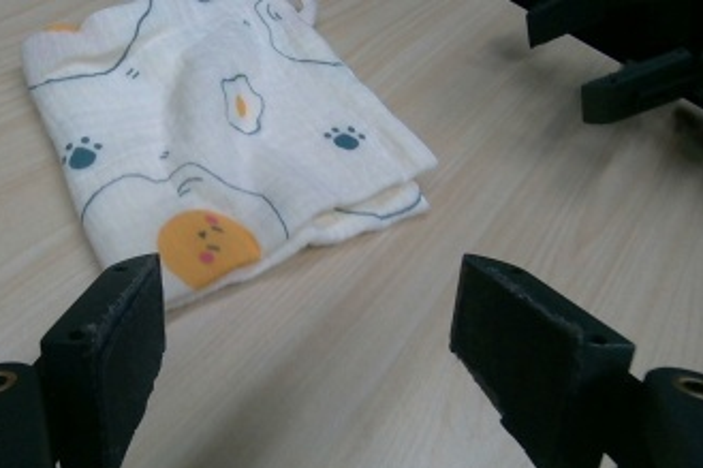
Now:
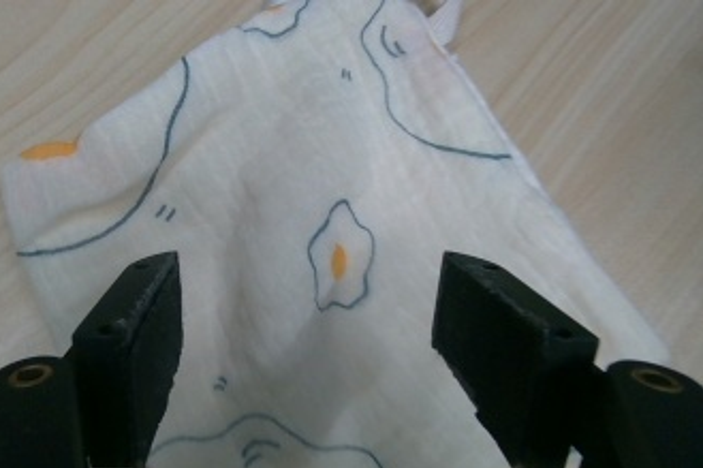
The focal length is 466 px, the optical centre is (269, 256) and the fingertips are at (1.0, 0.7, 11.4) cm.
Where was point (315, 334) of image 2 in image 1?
[229, 143]
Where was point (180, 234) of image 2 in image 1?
[141, 85]
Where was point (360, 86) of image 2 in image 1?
[254, 29]
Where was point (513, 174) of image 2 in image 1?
[343, 72]
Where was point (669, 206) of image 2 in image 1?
[445, 118]
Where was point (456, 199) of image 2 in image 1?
[312, 84]
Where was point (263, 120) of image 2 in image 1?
[196, 34]
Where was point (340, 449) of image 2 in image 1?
[244, 191]
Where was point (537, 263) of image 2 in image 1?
[359, 113]
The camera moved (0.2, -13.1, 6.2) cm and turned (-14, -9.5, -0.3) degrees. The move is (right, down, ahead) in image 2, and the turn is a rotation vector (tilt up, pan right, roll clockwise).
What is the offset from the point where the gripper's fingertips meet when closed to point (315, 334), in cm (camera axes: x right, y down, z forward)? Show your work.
Same point in image 1: (229, 143)
Lens distortion: small
Without the rotation = (229, 143) rotated by (14, 9.5, 0.3) degrees = (308, 12)
Disparity in y = 12 - 334 = -322 px
Pixels from centre = 12 - 256 = -244 px
Depth = (focal length * move down - pixels from centre * move ahead) / disparity = (466 * (-13.1) - (-244) * 6.2) / (-322) = (-6104.6 - (-1512.8)) / (-322) = -4591.8 / (-322) = 14.3 cm
Right of the camera = (x - centre x) * depth / focal length = (315 - 269) * 14.3 / 466 = 1.4 cm
Down from the camera = (y - centre y) * depth / focal length = (334 - 256) * 14.3 / 466 = 2.4 cm
From the fingertips = (right, down, depth) - fingertips = (1.4, 2.4, 14.3) - (1.0, 0.7, 11.4) = (0.4, 1.7, 2.9) cm
Between the fingers? no
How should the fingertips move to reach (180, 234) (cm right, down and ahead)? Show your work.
Same point in image 1: (141, 85)
Lens distortion: small
Without the rotation = (141, 85) rotated by (14, 9.5, 0.3) degrees = (212, -52)
Disparity in y = -52 - 234 = -286 px
Pixels from centre = -52 - 256 = -308 px
Depth = (focal length * move down - pixels from centre * move ahead) / disparity = (466 * (-13.1) - (-308) * 6.2) / (-286) = (-6104.6 - (-1909.6)) / (-286) = -4195 / (-286) = 14.7 cm
Right of the camera = (x - centre x) * depth / focal length = (180 - 269) * 14.7 / 466 = -2.8 cm
Down from the camera = (y - centre y) * depth / focal length = (234 - 256) * 14.7 / 466 = -0.7 cm
From the fingertips = (right, down, depth) - fingertips = (-2.8, -0.7, 14.7) - (1.0, 0.7, 11.4) = (-3.8, -1.4, 3.3) cm
Between the fingers? no
